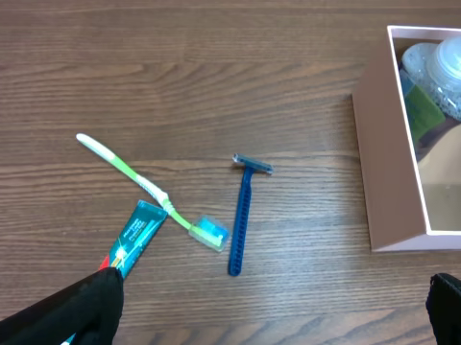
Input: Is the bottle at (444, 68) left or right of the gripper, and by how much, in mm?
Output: 133 millimeters to the right
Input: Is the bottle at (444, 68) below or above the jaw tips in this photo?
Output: above
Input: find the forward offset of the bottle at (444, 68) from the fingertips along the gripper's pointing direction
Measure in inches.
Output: 7.4 inches
